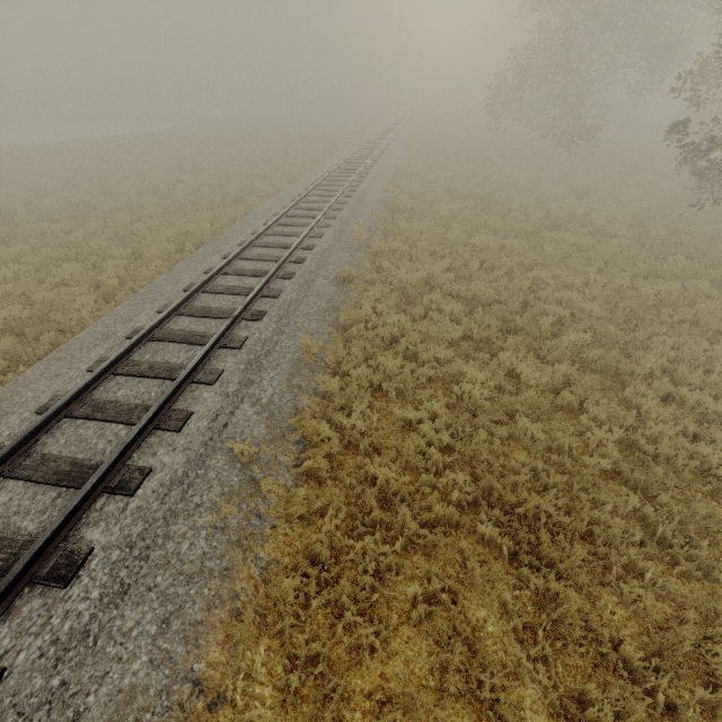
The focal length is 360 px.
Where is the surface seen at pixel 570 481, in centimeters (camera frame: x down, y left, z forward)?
(186, -324, 559)

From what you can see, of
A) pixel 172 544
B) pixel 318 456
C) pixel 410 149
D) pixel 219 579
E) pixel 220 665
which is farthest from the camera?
pixel 410 149

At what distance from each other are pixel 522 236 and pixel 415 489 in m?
11.2

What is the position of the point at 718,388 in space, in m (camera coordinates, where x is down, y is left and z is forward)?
(0.52, -6.68, 6.76)

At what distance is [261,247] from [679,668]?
1219cm

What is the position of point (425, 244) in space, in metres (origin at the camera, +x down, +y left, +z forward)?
(-4.04, -2.25, 12.50)

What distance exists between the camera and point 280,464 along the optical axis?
17.5 ft

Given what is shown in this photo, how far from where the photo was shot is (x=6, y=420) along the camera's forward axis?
19.4 feet

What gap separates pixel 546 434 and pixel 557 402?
720 mm

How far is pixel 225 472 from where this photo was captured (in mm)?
5102

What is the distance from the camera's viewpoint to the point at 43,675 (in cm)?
327

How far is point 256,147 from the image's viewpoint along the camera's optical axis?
102 feet

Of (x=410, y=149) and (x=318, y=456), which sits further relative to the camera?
(x=410, y=149)

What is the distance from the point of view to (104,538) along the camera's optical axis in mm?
4215

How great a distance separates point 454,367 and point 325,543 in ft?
12.9

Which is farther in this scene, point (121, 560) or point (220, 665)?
point (121, 560)

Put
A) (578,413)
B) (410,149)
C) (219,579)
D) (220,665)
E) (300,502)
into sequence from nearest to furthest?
(220,665), (219,579), (300,502), (578,413), (410,149)

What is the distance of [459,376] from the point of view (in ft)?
23.2

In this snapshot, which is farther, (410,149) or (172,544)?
(410,149)

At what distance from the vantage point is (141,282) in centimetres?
1037

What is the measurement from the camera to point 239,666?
367cm

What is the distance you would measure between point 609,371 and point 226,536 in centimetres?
740

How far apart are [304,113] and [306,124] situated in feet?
55.3
